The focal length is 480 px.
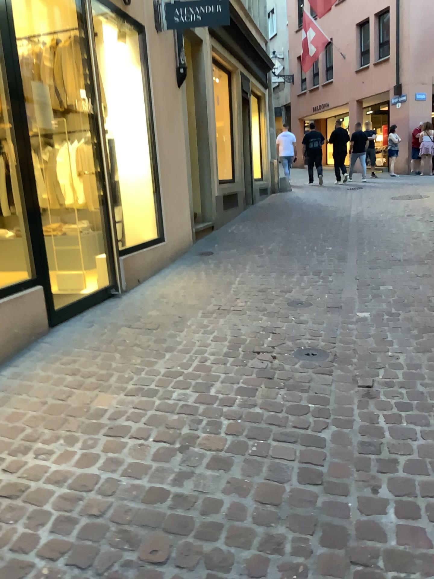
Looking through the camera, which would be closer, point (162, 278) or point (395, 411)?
point (395, 411)

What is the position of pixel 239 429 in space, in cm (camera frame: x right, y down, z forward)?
(10, 63, 207)

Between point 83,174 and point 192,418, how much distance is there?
8.31 ft

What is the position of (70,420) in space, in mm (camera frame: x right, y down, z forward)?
(-660, 622, 2184)

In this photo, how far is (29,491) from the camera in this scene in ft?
5.76

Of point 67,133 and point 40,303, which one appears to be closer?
point 40,303

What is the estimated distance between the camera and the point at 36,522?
1609mm

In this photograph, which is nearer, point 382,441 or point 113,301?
point 382,441

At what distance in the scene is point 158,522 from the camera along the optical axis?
1.57 m

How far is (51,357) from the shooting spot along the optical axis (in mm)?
2799

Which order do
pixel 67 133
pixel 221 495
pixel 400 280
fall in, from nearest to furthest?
pixel 221 495
pixel 67 133
pixel 400 280

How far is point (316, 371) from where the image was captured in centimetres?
256

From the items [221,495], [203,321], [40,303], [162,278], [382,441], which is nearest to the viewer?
[221,495]

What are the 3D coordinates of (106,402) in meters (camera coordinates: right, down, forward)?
(-0.53, 0.57, 2.32)

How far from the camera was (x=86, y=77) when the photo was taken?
3861 millimetres

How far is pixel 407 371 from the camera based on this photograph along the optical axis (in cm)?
245

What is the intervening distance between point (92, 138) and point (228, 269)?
1751 mm

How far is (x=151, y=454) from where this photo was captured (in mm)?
1923

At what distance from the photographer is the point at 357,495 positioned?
5.40ft

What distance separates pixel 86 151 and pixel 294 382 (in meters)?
2.60

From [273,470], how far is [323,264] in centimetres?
323

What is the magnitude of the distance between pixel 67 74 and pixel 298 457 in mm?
3268

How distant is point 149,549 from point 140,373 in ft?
3.93
